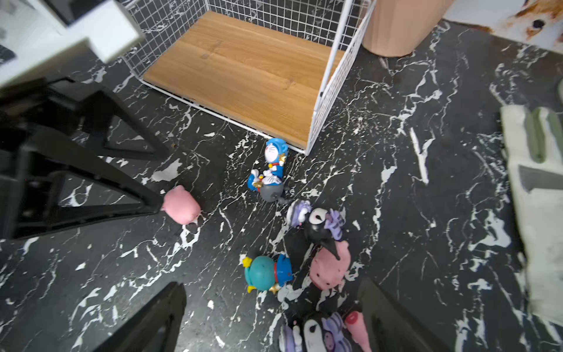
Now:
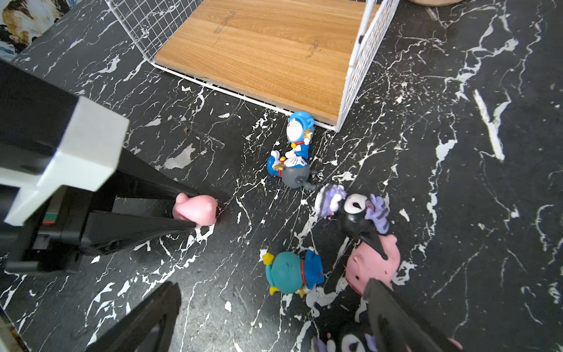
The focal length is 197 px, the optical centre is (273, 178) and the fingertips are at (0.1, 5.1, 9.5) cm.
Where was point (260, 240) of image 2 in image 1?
[240, 246]
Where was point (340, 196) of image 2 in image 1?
[306, 210]
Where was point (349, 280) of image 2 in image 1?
[312, 278]
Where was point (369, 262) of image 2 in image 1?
[327, 263]
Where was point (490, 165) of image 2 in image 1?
[418, 187]
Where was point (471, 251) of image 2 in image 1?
[403, 253]
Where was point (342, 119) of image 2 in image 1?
[311, 144]
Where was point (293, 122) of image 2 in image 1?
[270, 146]
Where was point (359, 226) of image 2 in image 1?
[320, 234]
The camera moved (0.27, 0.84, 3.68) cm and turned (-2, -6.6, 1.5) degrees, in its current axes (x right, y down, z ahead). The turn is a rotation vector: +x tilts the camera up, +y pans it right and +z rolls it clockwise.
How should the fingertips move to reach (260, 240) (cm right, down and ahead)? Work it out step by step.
In image 1: (240, 246)
Lens distortion: small
Corrected for the turn = (240, 246) rotated by (2, 6.6, -1.5) degrees = (265, 238)
Parallax in x = 265 − 260 = 5 px, too small to triangulate
Depth ≈ 19.2 cm
Right of the camera ≈ -1.3 cm
Down from the camera ≈ 5.6 cm
From the fingertips = (right, down, depth) − fingertips = (-1.3, 5.6, 19.2) − (0.1, 5.1, 9.5) = (-1.4, 0.5, 9.7) cm
If I closed now, would that point be between the fingertips? no
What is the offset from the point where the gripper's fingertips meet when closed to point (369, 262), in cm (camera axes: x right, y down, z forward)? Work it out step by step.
In image 1: (327, 263)
Lens distortion: small, but non-square pixels can throw off triangulation
Depth ≈ 14.9 cm
Right of the camera ≈ 7.3 cm
Down from the camera ≈ 6.0 cm
From the fingertips = (right, down, depth) − fingertips = (7.3, 6.0, 14.9) − (0.1, 5.1, 9.5) = (7.2, 0.9, 5.4) cm
If I closed now, would that point be between the fingertips? no
